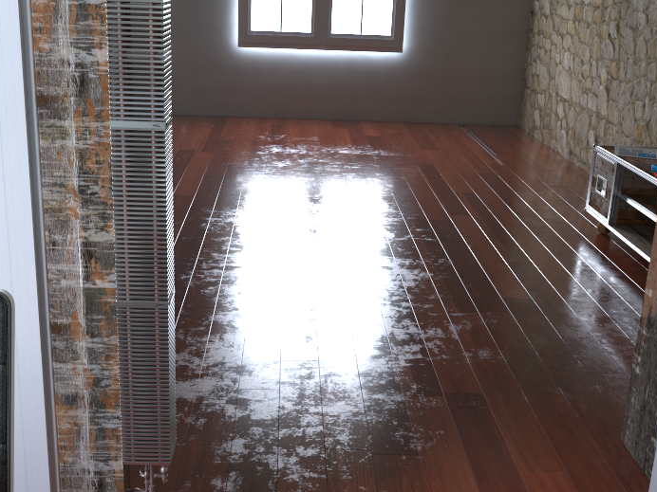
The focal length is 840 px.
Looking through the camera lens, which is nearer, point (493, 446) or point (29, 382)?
point (29, 382)

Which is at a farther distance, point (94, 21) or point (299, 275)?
point (299, 275)

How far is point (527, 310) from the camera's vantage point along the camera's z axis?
12.3ft

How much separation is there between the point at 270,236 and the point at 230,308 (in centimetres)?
105

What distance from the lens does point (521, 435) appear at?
2.72 meters

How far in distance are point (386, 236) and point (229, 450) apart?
7.67 feet

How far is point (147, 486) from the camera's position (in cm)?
200

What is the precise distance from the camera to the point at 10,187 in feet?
5.79

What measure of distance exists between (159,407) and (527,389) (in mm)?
1577

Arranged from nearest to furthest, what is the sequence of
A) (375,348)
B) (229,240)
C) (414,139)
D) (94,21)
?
(94,21), (375,348), (229,240), (414,139)

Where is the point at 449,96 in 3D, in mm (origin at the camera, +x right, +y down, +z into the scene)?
(1198, -1485, 8323)

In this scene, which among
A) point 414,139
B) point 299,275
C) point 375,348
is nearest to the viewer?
point 375,348

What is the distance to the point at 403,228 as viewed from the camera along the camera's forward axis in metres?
4.85

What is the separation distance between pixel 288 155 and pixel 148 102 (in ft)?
16.2

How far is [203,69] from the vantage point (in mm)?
8138

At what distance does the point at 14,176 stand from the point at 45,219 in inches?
4.3

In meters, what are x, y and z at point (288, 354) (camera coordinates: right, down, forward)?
(-0.15, 0.41, 3.21)

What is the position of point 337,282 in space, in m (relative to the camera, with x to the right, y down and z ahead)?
(0.04, 0.17, 3.98)

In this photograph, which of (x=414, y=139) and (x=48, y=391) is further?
(x=414, y=139)

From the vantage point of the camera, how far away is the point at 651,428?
8.19 feet

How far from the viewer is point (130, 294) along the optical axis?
183cm

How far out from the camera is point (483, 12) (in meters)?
8.08

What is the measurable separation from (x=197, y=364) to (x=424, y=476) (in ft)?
3.32
